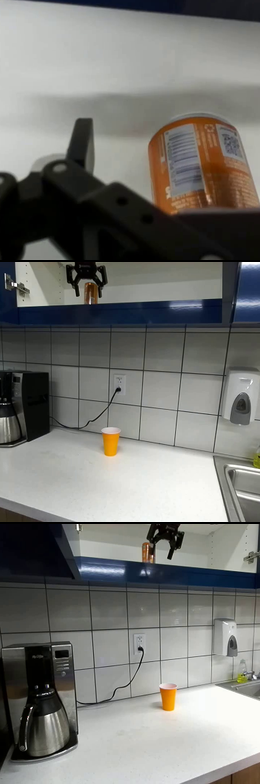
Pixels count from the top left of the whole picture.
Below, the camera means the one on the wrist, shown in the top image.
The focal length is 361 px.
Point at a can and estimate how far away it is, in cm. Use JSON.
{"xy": [202, 163], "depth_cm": 20.0}
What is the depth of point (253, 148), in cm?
24.3
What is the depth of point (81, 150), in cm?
12.9
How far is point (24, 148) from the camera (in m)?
0.23
